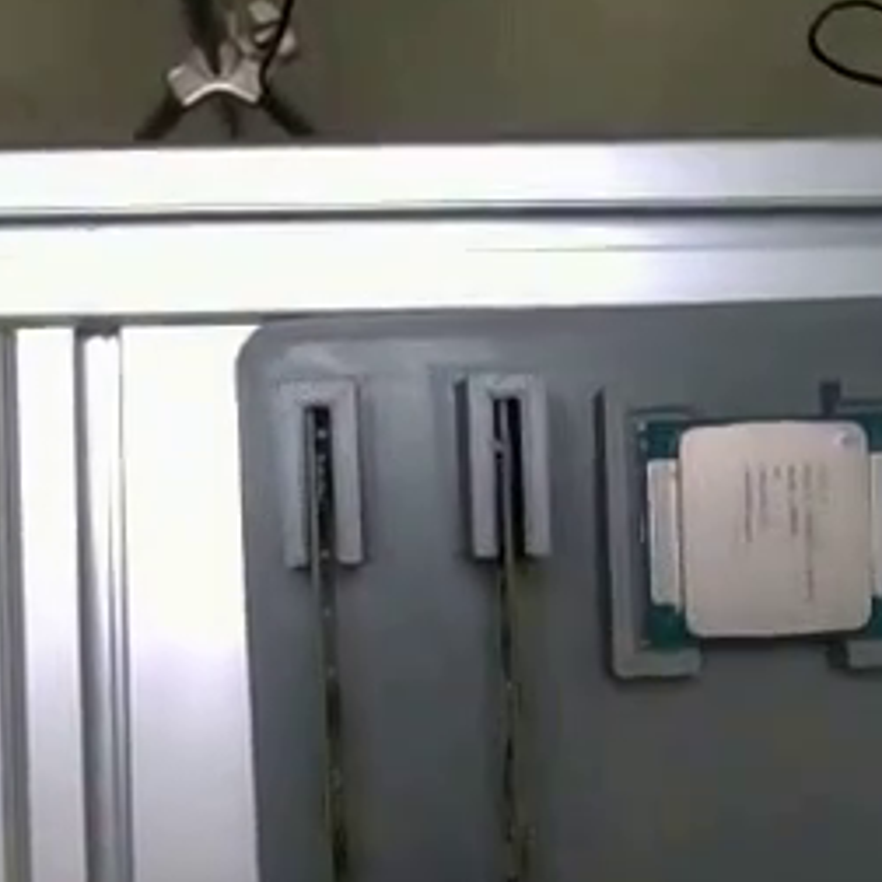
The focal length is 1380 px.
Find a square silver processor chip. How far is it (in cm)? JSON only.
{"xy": [771, 491], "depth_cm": 26.8}
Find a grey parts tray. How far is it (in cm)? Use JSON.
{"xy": [782, 824], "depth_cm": 28.4}
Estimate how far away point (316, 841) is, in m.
0.284
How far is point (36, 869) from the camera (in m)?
0.295
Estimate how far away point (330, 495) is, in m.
0.263
